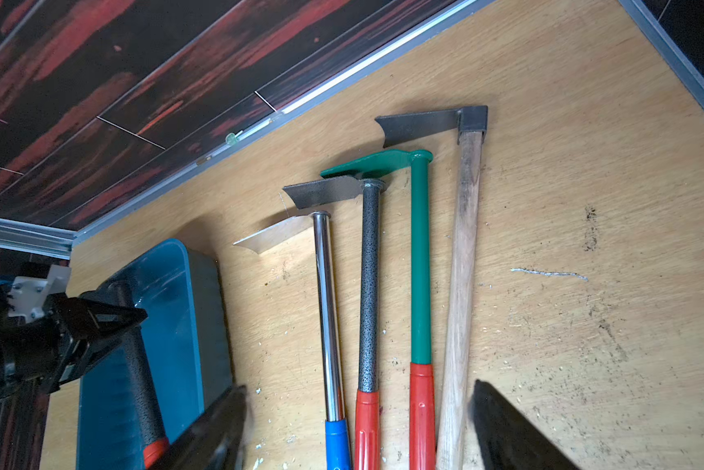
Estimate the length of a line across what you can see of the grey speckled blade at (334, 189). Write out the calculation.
Real span ≈ 9.5 cm
Endpoints: (291, 198), (362, 184)
Apparent span = √((362 − 291)² + (198 − 184)²) = 72 px
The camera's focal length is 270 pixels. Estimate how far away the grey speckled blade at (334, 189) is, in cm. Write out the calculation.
Depth = focal length × real span ÷ apparent span = 270 × 9.5 ÷ 72 = 35.6 cm
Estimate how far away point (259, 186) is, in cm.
47.2
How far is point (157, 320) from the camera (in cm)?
49.1
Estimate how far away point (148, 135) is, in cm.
49.2
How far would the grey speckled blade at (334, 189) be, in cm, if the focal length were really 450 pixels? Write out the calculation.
Depth = focal length × real span ÷ apparent span = 450 × 9.5 ÷ 72 = 59.4 cm
